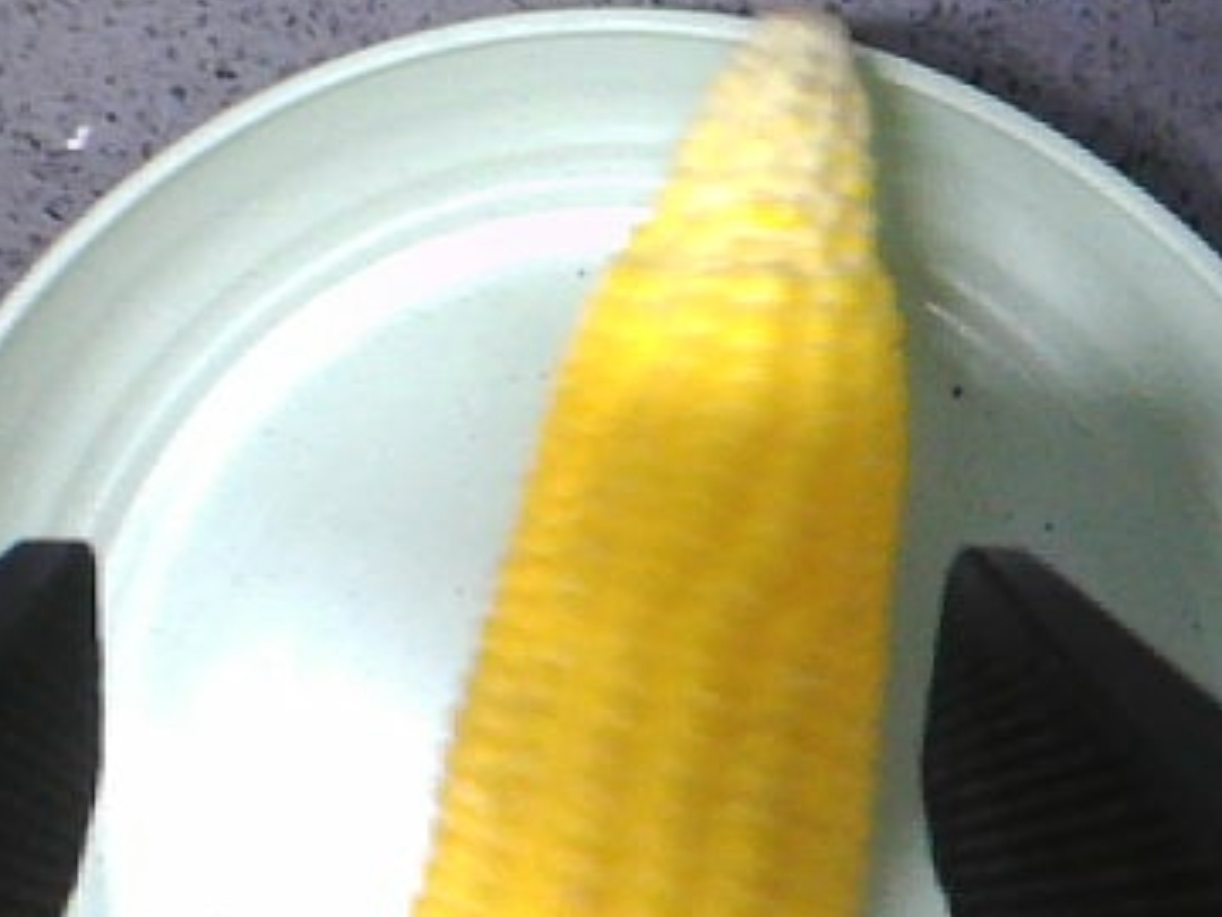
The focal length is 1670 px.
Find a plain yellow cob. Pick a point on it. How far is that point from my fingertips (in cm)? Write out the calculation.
Where the fingertips would meet: pixel (525, 668), depth: about 12.0 cm
Plain yellow cob: pixel (639, 911), depth: about 16.9 cm
Forward = object depth - fingertip depth = 16.9 - 12.0 = 4.9 cm
Right of the fingertips: about 1.2 cm
Down from the fingertips: about 3.7 cm
Straight-line distance = sqrt(forward^2 + right^2 + down^2) = sqrt(4.9^2 + 1.2^2 + 3.7^2) = 6.3 cm
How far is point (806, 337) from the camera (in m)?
0.179
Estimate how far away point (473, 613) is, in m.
0.220
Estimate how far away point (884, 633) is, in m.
0.179
